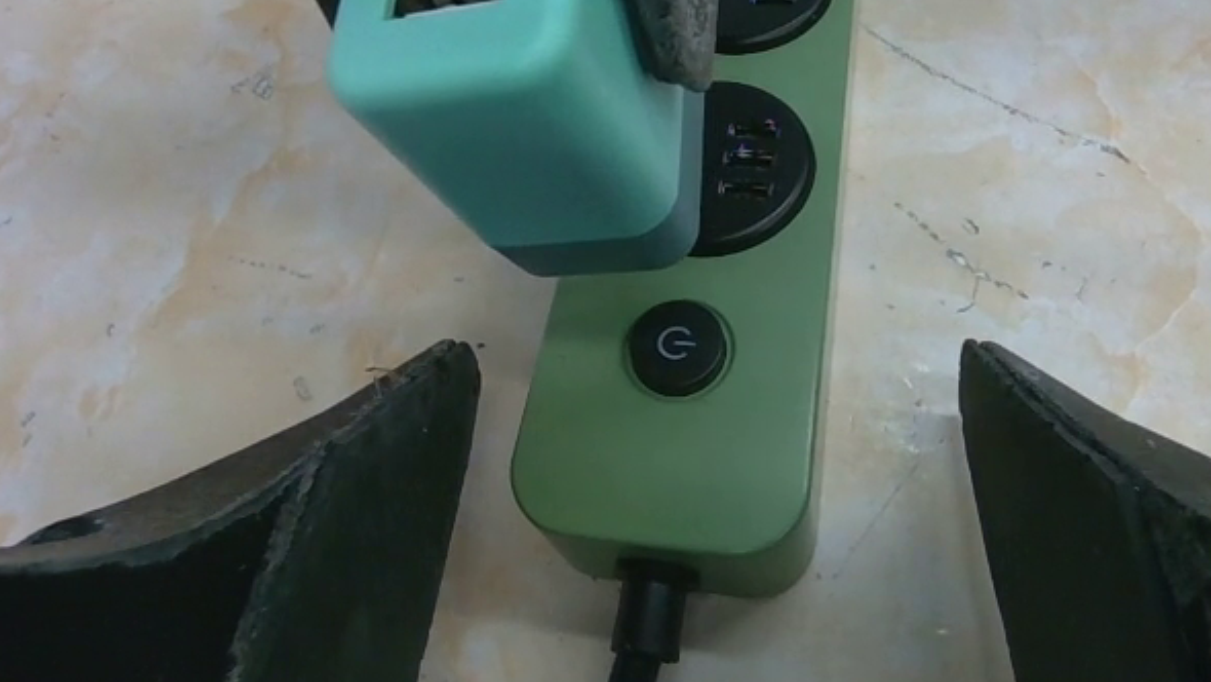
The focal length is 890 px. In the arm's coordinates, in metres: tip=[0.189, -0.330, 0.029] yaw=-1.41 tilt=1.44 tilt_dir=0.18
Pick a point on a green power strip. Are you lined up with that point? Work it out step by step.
Green power strip: pixel (692, 446)
Spot straight below the gripper: (714, 365)
Offset right in the picture ≈ -0.002 m
Offset up in the picture ≈ -0.018 m
Picture right, in the arm's axes = (cos(yaw), sin(yaw)) = (cos(-1.41), sin(-1.41)) = (0.160, -0.987)
Picture up, in the arm's axes = (-sin(yaw), cos(yaw)) = (0.987, 0.160)
Move = offset right * picture right + offset up * picture up = -0.002 * (0.160, -0.987) + (-0.018) * (0.987, 0.160) = (-0.018, -0.001) m
New position = tip + move = (0.189, -0.330) + (-0.018, -0.001) = (0.171, -0.331) m
Distance to move = sqrt((-0.018)^2 + (-0.001)^2) = 0.018 m
Lined up (within 0.02 m)? 0.018 < 0.02, so yes
